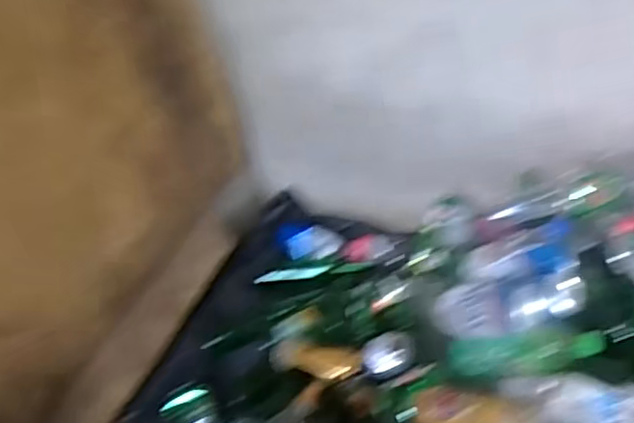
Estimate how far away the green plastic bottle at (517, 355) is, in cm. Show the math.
Endpoints: (449, 364), (605, 341)
Actual size ≈ 22.0 cm
Size in pixels = sqrt((605 - 449)^2 + (364 - 341)^2) = 158 px
Focal length ≈ 640 px
Distance = focal length * actual size / size in pixels = 640 * 22.0 / 158 = 89.1 cm
